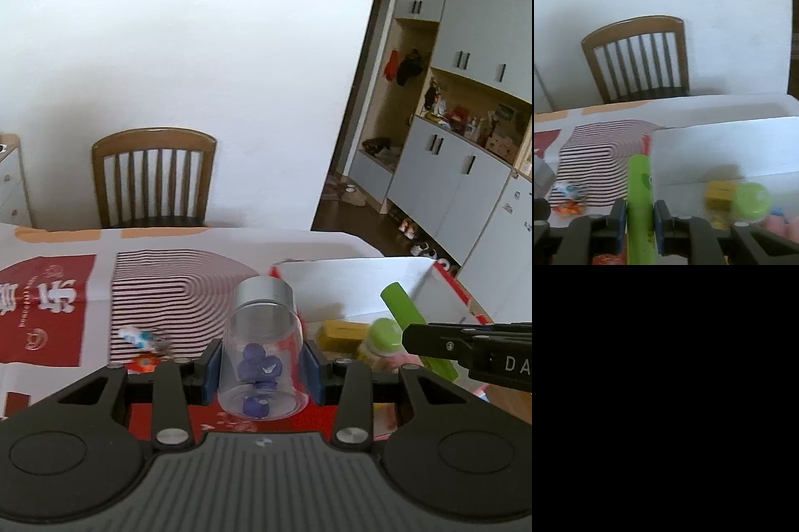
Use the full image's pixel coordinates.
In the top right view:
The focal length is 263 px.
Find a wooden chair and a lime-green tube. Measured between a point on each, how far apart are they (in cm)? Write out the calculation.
Wooden chair: pixel (642, 59), depth ≈ 117.8 cm
Lime-green tube: pixel (640, 204), depth ≈ 13.1 cm
Gap in the image plane ≈ 42.9 cm
Depth gap = 117.8 − 13.1 = 104.7 cm
Straight-line distance = √(gap in the image plane² + depth gap²) = √(42.9² + 104.7²) = 113.1 cm
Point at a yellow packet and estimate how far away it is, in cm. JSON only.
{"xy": [720, 192], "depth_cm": 33.9}
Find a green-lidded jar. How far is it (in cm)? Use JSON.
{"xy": [751, 198], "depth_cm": 26.7}
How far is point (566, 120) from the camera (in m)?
0.606
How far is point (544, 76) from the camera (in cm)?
129.0
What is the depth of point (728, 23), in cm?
103.6
